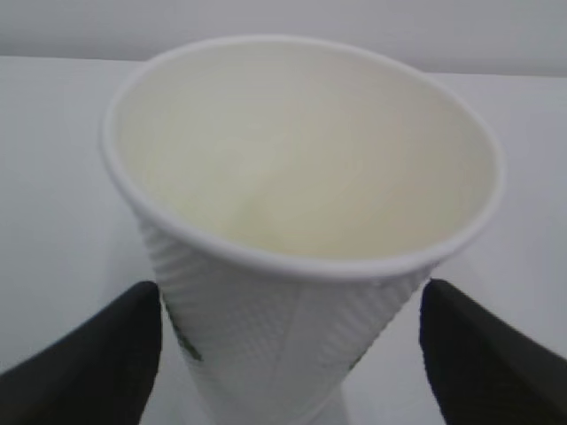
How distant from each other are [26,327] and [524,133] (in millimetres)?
339

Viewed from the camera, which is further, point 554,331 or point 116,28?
point 116,28

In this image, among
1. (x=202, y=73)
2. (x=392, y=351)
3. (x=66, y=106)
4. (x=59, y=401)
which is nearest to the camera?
(x=59, y=401)

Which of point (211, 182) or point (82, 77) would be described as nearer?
point (211, 182)

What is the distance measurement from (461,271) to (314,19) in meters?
0.242

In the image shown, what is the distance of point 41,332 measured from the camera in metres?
0.168

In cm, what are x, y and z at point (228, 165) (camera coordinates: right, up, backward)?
(-1.7, 1.0, -13.0)

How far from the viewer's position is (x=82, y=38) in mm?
344

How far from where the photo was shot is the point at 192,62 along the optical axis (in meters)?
0.106

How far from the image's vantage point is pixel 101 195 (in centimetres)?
22.4

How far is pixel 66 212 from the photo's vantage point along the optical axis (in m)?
0.213

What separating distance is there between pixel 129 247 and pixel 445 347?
0.152 metres

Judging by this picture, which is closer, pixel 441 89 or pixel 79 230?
pixel 79 230

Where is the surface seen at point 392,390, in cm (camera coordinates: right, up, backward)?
(4.2, -7.5, -17.0)

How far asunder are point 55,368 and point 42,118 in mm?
233

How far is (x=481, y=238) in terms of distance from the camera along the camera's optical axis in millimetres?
240

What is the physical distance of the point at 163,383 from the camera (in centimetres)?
16.0

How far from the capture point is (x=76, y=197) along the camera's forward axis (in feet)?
0.724

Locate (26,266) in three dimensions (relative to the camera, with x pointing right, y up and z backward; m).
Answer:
(-0.110, -0.029, -0.187)

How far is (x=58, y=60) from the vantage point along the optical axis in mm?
316

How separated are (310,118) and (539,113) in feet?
1.006

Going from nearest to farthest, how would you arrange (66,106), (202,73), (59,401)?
(59,401)
(202,73)
(66,106)

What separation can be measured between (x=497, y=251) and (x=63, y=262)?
215 millimetres
